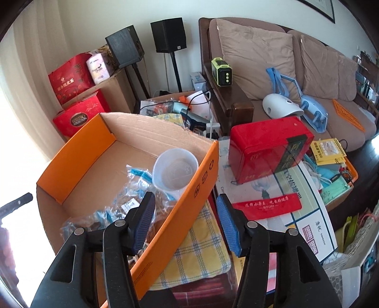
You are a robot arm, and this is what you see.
The straight-line distance between the red flat case at column 267, row 204 and the red tin box at column 267, row 147 is 130 mm.
The vector from the sofa at column 284, row 59 to point column 183, row 153 has a length of 942 mm.
Measured from the camera, the red tin box at column 267, row 147 is 241 mm away.
The distance between the lens and point column 183, row 153 is 213 mm.
The red flat case at column 267, row 204 is at a depth of 272 mm.
The camera's distance to point column 228, row 78 is greater than its distance to point column 255, row 133 by 215 mm.
Relative to the camera, the sofa at column 284, row 59 sits at a depth of 595 mm.
